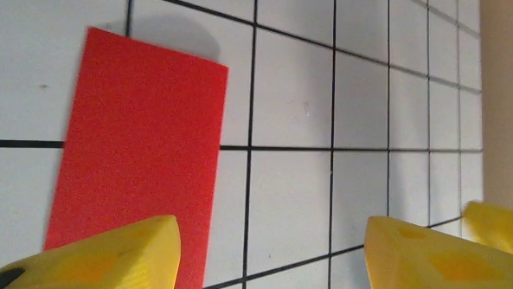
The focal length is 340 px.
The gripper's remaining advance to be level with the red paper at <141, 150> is 11.2 cm.
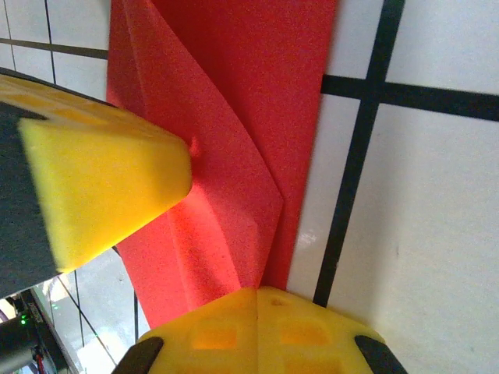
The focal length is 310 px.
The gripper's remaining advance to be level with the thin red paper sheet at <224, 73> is 2.2 cm.
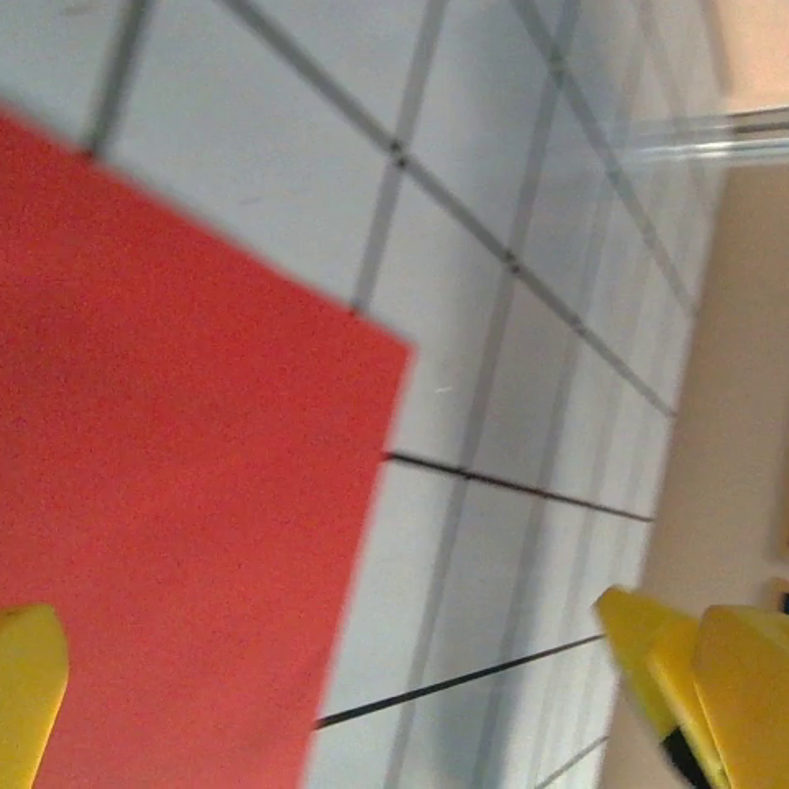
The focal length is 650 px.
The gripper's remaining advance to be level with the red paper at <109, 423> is 6.3 cm.
